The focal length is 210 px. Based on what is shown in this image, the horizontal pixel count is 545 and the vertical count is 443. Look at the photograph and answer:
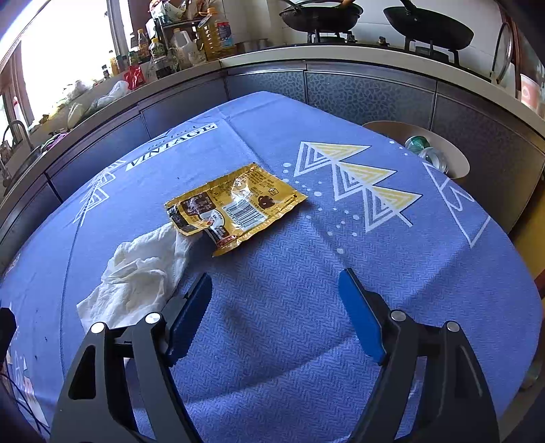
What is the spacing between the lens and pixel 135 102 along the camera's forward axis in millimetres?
489

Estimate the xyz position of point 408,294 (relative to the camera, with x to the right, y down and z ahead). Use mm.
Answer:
(83, 44, 105)

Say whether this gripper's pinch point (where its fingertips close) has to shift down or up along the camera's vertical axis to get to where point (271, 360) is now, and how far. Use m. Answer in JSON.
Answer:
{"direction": "down", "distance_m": 0.037}

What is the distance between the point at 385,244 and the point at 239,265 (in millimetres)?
101

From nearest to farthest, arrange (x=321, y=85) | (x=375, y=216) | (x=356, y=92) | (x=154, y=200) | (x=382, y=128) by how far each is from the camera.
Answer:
(x=375, y=216)
(x=154, y=200)
(x=382, y=128)
(x=356, y=92)
(x=321, y=85)

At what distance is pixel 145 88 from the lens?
48.9cm

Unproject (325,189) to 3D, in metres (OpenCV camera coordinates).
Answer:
(0.043, -0.028, 0.173)

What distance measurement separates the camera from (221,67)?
64.9 cm

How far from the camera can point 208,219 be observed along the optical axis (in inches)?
6.30

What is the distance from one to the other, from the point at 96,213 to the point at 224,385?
0.27 metres

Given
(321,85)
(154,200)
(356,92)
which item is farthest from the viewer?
(321,85)

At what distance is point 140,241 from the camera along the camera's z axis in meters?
0.14

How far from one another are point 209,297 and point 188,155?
212 millimetres

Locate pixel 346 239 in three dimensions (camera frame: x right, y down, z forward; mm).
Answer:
(49, 11, 139)

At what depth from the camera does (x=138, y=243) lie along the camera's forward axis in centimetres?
13.3

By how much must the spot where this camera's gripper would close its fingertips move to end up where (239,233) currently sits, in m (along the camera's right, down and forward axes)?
(-0.026, -0.029, 0.018)

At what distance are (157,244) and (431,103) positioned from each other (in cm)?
58.2

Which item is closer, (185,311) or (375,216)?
(185,311)

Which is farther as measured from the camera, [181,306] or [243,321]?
[243,321]

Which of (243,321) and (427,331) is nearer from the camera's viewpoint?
(427,331)

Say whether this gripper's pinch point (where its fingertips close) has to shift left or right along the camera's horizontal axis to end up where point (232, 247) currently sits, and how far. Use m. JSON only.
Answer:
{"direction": "left", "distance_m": 0.029}

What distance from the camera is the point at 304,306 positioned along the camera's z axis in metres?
0.11

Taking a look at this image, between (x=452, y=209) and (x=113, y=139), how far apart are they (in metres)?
0.81

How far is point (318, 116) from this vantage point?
27.5cm

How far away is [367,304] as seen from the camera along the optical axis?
8.0cm

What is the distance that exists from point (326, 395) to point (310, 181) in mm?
165

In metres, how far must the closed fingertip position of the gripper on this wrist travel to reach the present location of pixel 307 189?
0.09
